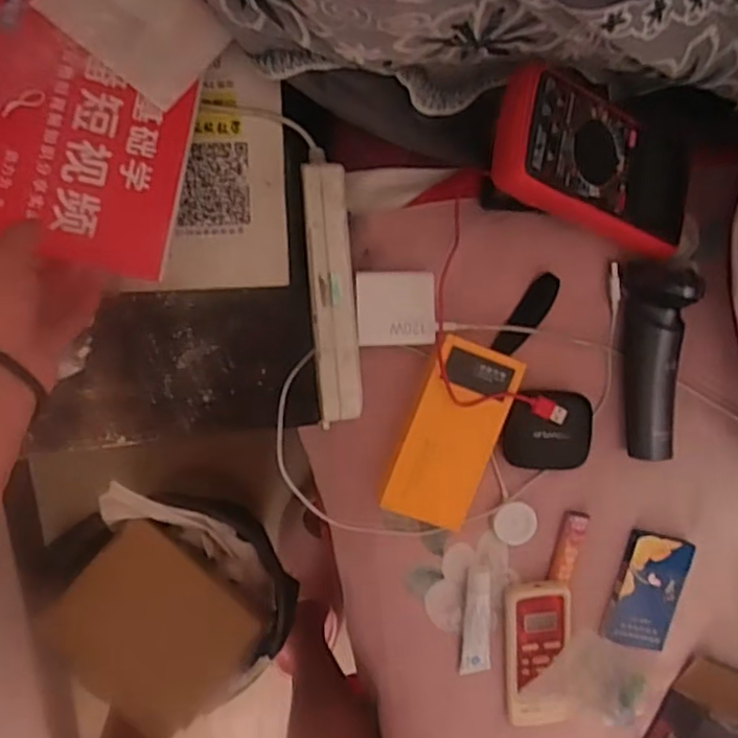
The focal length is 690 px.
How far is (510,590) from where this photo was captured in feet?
1.890

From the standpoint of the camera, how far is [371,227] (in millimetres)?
540

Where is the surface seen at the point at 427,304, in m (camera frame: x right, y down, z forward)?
(0.044, -0.049, 0.523)

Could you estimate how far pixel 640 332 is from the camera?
0.556 metres

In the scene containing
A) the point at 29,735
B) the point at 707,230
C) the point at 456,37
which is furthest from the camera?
the point at 29,735

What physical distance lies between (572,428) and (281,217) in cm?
28.1

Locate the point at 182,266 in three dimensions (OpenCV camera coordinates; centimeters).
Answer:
(-14.1, -7.8, 51.9)

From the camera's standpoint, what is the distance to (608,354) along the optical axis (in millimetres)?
576

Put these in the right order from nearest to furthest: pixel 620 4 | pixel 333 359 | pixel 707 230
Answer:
1. pixel 620 4
2. pixel 333 359
3. pixel 707 230

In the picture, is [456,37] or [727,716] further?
[727,716]

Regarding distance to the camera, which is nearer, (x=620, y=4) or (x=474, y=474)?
(x=620, y=4)

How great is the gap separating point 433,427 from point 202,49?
318mm

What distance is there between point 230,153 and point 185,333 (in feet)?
0.468

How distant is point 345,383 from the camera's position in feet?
1.635

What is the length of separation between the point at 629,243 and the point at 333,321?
0.224 metres

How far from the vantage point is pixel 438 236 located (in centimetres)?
53.5

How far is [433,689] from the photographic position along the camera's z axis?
0.592m

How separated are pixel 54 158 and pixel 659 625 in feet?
1.992

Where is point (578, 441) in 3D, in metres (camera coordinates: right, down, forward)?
(0.169, 0.058, 0.552)

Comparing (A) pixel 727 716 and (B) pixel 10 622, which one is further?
(B) pixel 10 622

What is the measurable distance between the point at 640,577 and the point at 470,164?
376 mm

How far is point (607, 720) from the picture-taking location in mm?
600

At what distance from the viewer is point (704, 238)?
21.95 inches
